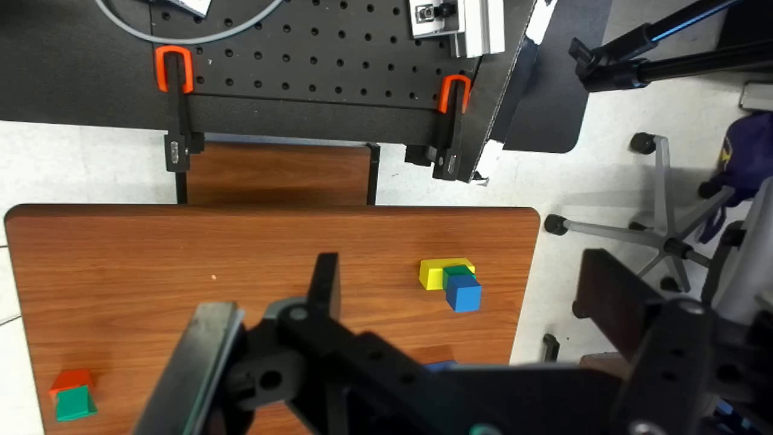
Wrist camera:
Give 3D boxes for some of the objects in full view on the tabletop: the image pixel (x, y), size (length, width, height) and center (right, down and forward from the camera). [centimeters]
red block: [73, 379]; [3.7, 1.7, 2.5]; [-34.0, 17.8, 48.4] cm

